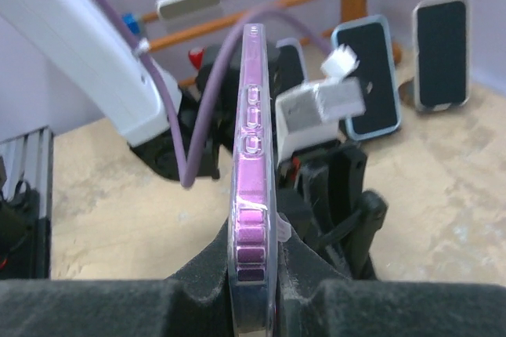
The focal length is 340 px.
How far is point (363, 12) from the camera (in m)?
0.659
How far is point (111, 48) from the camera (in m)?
0.260
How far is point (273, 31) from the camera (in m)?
0.671
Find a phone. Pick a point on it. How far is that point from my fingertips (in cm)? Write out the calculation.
Where the fingertips would meet: at (257, 219), depth ≈ 15.0 cm
Phone: at (441, 14), depth ≈ 46.9 cm
Forward = object depth - fingertip depth = 46.9 - 15.0 = 31.9 cm
Right of the fingertips ≈ 25.2 cm
Down from the fingertips ≈ -25.1 cm
Total distance = √(forward² + right² + down²) = √(31.9² + 25.2² + (-25.1)²) = 47.8 cm
